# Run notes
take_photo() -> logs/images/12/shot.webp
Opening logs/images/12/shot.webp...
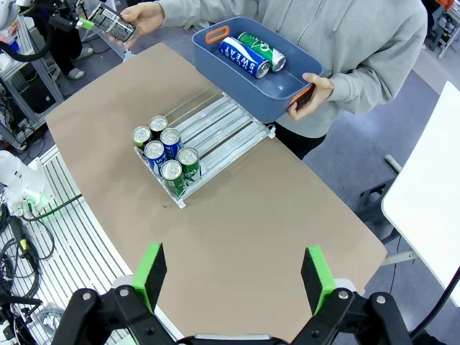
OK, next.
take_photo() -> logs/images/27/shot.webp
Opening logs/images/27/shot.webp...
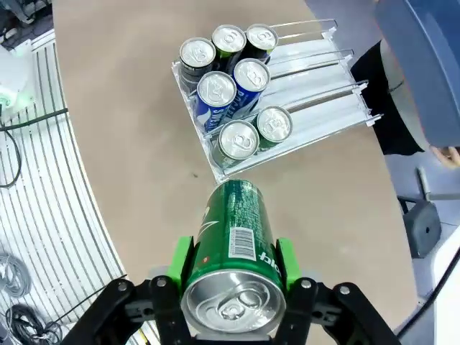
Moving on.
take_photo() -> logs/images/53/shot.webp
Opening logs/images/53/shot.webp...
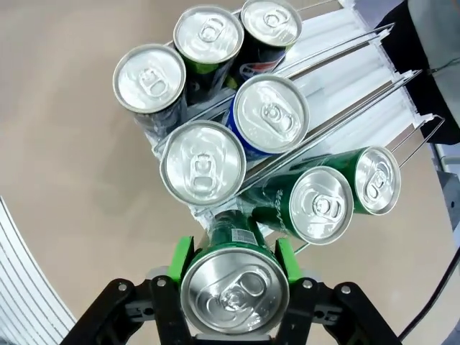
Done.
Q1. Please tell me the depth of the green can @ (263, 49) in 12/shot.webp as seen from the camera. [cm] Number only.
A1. 58.3

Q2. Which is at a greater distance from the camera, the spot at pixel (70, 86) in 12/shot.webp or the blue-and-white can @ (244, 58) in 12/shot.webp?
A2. spot at pixel (70, 86) in 12/shot.webp

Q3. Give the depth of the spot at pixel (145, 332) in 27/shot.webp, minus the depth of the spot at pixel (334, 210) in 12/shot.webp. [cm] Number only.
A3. -19.0

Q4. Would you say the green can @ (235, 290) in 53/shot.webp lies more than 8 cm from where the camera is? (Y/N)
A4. Y.

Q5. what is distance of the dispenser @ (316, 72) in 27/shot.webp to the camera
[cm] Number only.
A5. 50.2

